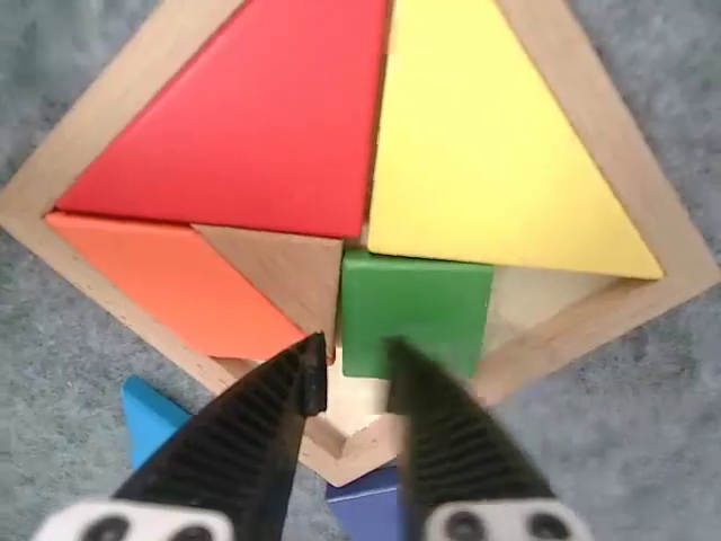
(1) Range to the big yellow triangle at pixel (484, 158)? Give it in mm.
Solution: 109 mm.
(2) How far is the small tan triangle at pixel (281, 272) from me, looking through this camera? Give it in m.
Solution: 0.122 m.
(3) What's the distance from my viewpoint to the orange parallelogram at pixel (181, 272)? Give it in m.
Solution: 0.123 m.
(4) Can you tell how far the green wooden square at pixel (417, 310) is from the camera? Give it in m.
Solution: 0.124 m.
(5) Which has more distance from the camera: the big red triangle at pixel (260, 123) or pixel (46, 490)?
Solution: Pixel (46, 490).
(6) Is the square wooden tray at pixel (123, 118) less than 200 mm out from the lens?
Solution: Yep.
